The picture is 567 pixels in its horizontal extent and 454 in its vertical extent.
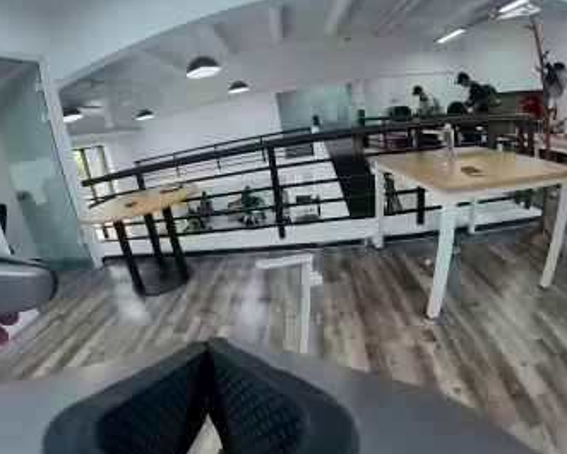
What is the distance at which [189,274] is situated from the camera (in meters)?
2.123

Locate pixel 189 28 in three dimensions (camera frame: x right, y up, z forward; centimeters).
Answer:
(-74.1, 178.0, 182.1)

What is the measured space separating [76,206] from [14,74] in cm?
165.3

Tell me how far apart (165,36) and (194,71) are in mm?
1471

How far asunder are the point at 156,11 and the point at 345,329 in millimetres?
2843

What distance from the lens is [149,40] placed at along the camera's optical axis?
5.880ft

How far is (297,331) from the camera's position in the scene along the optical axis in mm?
1461

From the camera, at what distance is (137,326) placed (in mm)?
1504

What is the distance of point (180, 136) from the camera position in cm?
697.3

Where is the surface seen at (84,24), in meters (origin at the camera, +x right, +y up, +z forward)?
(-1.845, 2.053, 1.624)

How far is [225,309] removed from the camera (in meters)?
1.676

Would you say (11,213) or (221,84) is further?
(221,84)

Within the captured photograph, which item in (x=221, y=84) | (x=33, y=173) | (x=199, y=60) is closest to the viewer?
(x=33, y=173)

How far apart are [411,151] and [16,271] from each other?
2466 mm

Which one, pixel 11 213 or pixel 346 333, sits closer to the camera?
pixel 346 333

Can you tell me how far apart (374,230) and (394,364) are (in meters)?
1.372

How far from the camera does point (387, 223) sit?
2.451 metres

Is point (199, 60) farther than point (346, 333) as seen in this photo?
Yes

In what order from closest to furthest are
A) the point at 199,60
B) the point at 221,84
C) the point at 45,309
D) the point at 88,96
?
the point at 45,309
the point at 199,60
the point at 88,96
the point at 221,84

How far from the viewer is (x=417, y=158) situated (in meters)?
1.848

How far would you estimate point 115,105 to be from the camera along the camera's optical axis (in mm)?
5121

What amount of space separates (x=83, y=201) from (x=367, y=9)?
649.2cm

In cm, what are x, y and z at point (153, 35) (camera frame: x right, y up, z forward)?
(-105.1, 170.9, 172.7)
